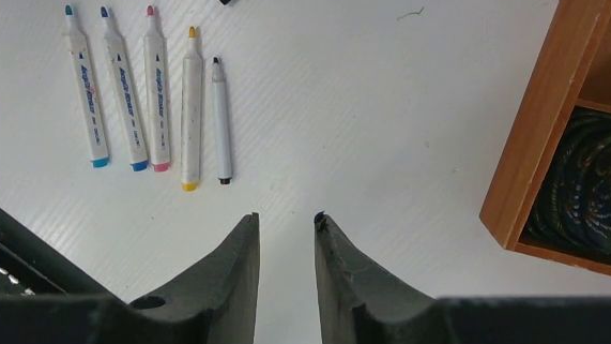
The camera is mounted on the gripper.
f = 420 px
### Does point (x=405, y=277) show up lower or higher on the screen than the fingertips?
lower

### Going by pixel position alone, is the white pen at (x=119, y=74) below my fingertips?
no

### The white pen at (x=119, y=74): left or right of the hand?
left

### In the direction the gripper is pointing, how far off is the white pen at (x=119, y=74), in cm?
14.8

